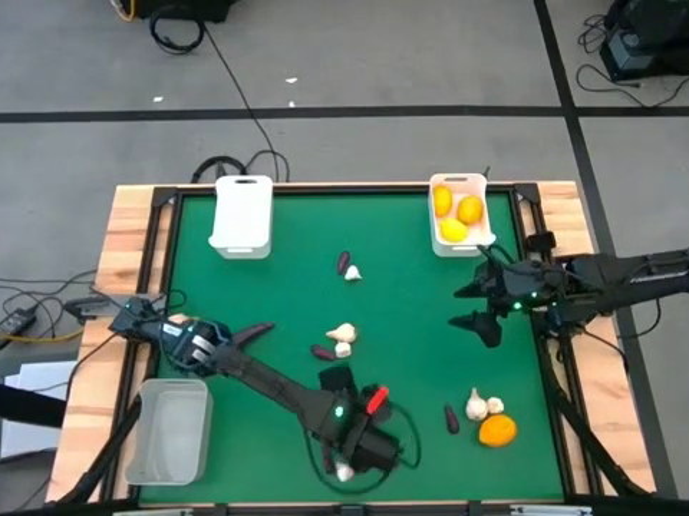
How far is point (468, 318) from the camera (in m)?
0.846
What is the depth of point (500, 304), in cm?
83.0
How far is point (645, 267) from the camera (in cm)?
74.3
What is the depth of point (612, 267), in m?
0.746
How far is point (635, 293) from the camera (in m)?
0.853
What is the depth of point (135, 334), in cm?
89.2
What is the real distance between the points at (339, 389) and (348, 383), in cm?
2.2
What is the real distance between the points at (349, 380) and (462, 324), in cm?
23.8
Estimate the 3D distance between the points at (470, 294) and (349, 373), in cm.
29.5
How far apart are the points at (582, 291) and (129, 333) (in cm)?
82.4
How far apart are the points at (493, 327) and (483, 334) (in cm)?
2.1
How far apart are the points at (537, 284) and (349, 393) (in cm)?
38.8
